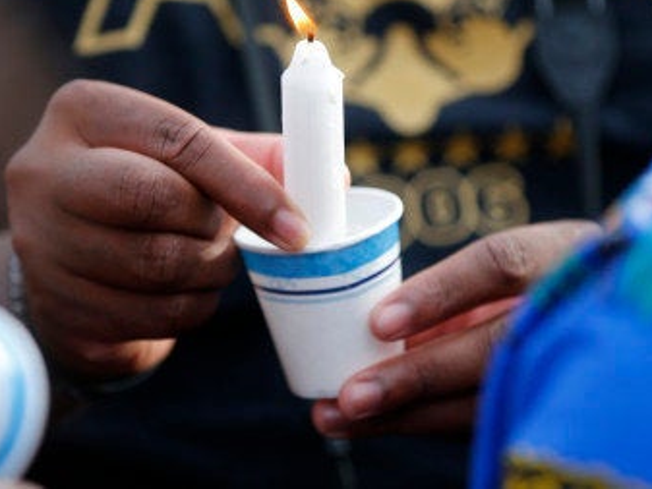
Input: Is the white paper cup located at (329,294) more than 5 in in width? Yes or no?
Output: no
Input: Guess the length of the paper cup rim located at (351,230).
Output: That's around 2.4 in.
